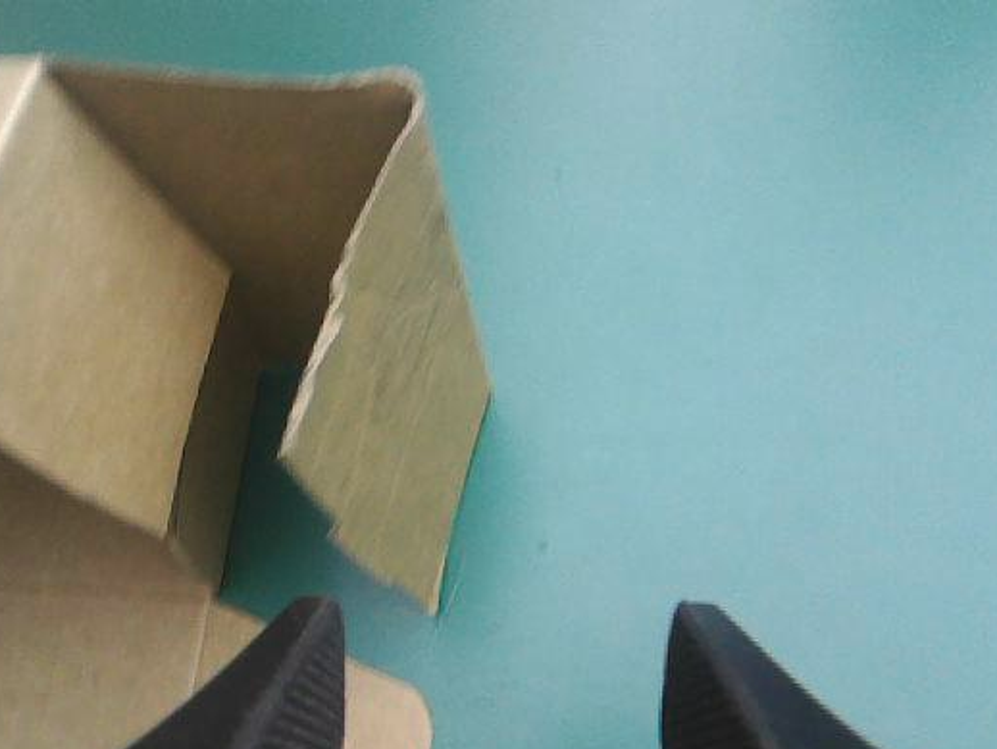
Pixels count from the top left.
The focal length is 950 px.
With respect to the fingers, the teal-green cover at 805,291 is located on the right.
Projected onto the approach axis, the distance from the fingertips to the teal-green cover at 805,291 comes to 30 cm.
